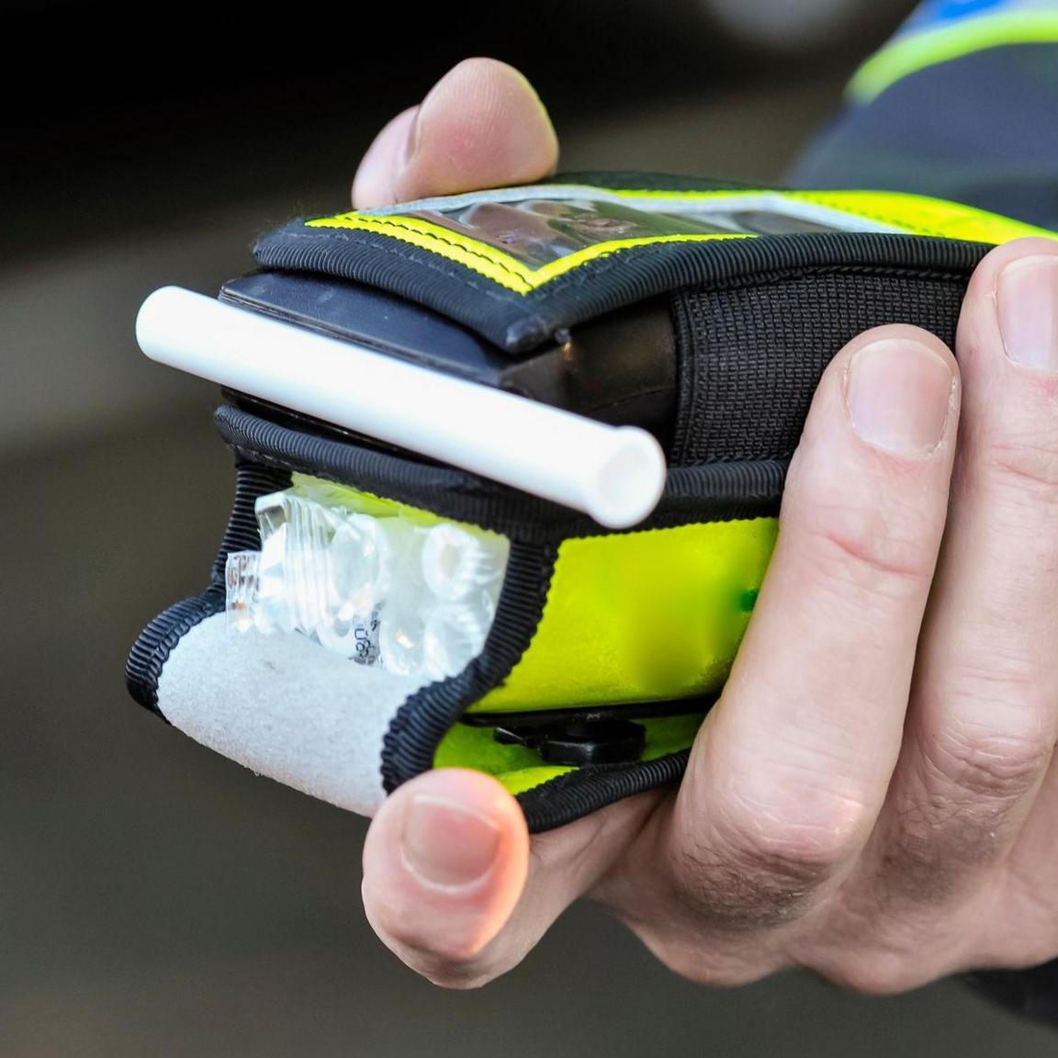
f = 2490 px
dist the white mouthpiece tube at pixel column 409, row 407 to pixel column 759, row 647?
61 mm

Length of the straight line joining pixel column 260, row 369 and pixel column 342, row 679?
41 mm

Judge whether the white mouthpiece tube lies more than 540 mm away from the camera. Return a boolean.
false

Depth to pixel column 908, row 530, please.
328 mm

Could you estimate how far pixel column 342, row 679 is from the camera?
316 mm

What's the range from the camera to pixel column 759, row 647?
327 mm

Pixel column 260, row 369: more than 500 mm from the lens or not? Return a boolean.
false

